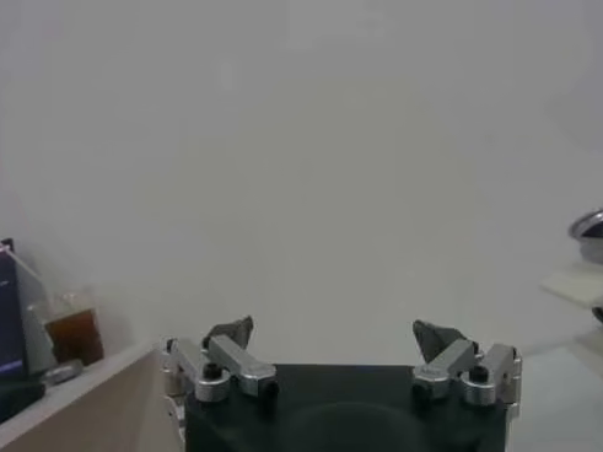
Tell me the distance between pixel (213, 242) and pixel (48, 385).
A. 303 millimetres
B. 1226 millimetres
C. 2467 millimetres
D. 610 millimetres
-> A
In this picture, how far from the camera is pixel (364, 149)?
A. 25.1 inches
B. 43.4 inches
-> A
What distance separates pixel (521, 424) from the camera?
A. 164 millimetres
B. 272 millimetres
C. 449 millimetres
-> C
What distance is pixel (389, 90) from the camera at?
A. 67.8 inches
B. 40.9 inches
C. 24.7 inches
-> C
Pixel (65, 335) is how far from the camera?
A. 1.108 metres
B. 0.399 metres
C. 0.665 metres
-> C
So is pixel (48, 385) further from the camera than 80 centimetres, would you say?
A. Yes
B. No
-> B
